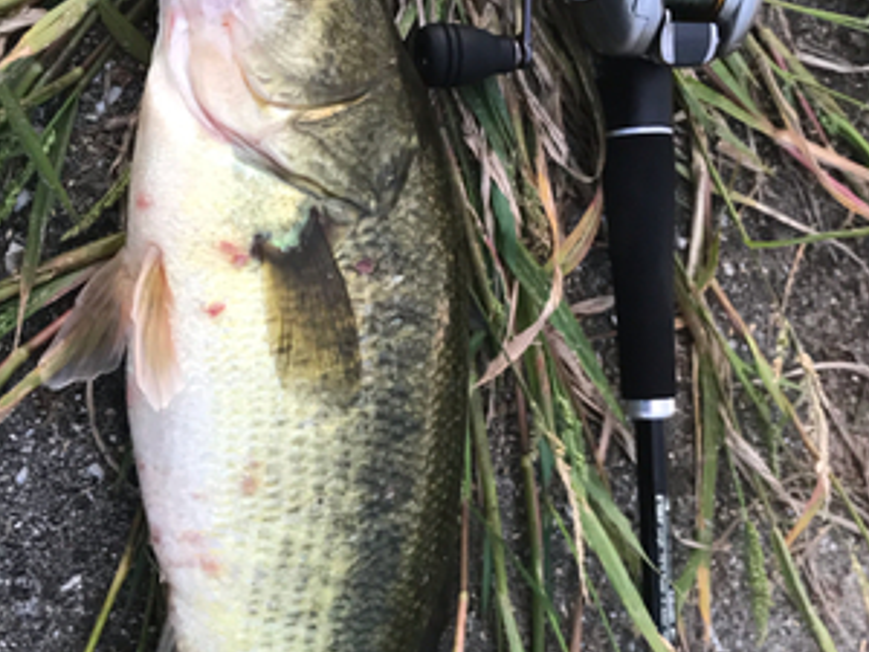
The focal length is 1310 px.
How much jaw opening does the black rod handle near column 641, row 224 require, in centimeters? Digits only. 2.1
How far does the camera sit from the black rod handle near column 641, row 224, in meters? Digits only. 0.428
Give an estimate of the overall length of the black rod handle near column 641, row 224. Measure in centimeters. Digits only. 11.6
